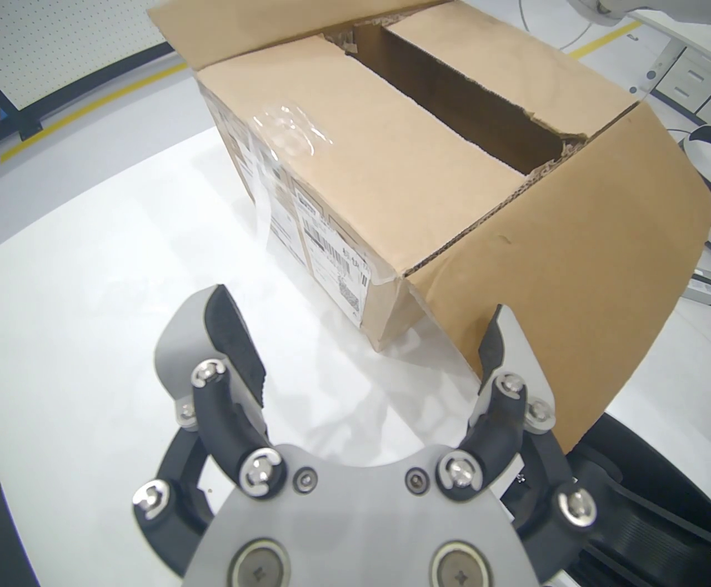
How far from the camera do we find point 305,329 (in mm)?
279

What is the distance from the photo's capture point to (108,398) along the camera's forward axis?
0.243m

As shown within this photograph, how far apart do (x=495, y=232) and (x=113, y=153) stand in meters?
1.908

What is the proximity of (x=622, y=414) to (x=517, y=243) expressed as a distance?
0.654 metres

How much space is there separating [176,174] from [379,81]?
0.320 meters

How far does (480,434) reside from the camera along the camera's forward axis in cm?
6.9

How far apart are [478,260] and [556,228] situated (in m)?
0.059

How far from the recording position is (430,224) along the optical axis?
142 mm

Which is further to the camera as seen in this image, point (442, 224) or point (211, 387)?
point (442, 224)

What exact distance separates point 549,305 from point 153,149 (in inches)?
71.49

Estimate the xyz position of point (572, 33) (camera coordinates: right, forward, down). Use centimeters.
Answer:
(200.1, 220.1, -248.4)

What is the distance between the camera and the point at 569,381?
12.7 centimetres

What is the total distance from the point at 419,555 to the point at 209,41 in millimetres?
331

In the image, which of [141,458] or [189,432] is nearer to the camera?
[189,432]

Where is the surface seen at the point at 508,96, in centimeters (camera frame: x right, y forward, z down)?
(11.5, 20.0, -15.5)

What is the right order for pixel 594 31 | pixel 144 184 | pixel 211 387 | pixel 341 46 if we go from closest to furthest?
pixel 211 387 < pixel 341 46 < pixel 144 184 < pixel 594 31

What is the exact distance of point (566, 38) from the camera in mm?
2128

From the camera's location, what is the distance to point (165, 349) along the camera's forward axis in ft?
0.256

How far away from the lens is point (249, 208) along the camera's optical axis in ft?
1.124

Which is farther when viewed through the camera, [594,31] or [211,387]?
[594,31]

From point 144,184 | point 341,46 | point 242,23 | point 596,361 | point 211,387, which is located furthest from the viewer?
point 144,184

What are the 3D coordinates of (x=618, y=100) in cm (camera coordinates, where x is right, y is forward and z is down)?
(21.3, 19.6, -16.1)

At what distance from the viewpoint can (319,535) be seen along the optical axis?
0.049 meters
